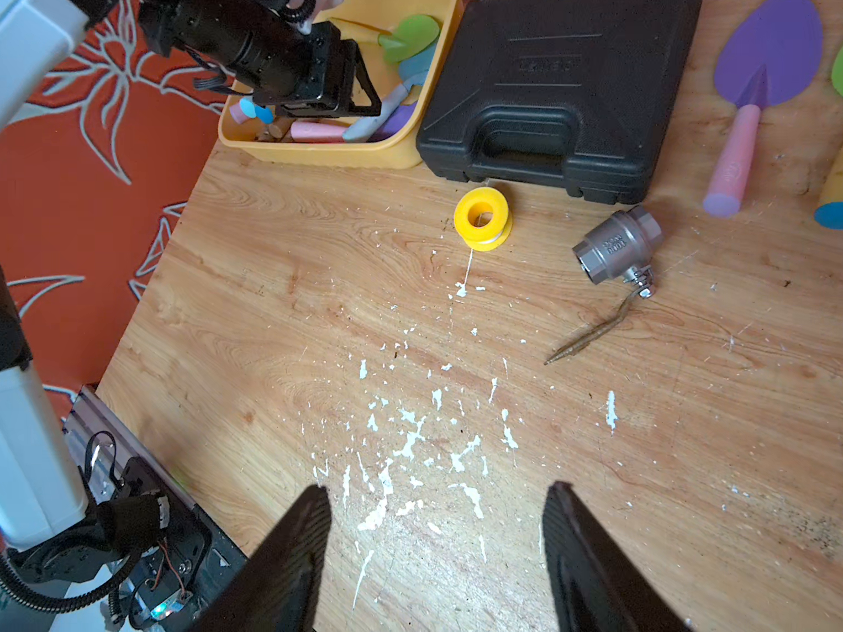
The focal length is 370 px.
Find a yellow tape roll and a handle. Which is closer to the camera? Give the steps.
Yellow tape roll: pixel (483, 221), depth ≈ 41.2 cm
Handle: pixel (726, 188), depth ≈ 28.8 cm
Depths: 28.8 < 41.2
Closer to the camera: handle
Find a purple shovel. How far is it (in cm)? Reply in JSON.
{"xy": [770, 55], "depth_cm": 33.2}
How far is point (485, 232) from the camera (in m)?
0.380
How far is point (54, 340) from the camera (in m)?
0.599
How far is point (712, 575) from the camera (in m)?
0.261
